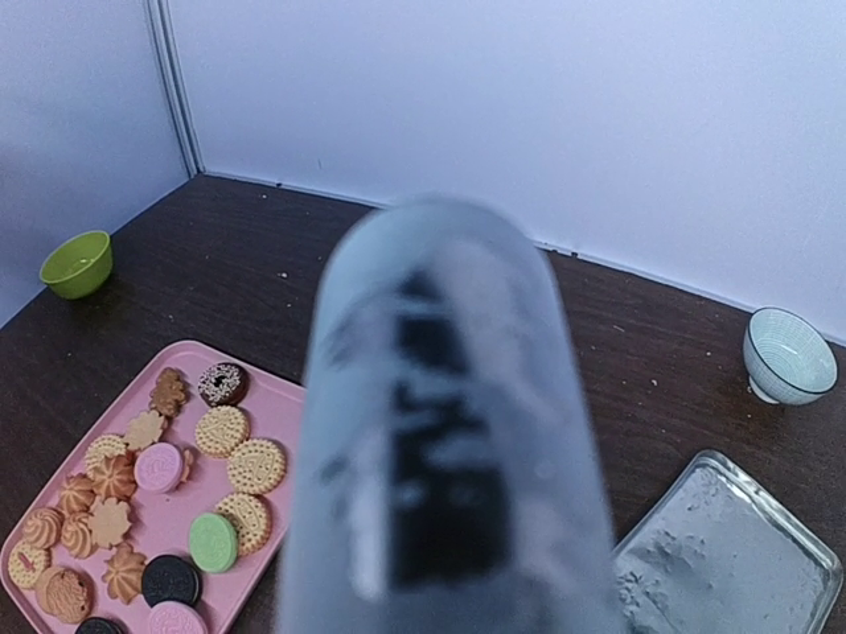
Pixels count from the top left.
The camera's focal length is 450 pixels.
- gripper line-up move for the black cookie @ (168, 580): left 0.18 m; down 0.18 m
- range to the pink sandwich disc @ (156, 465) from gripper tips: 0.30 m
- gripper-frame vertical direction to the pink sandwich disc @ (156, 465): down
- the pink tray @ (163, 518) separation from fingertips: 0.30 m
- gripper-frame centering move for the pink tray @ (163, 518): left 0.21 m; down 0.17 m
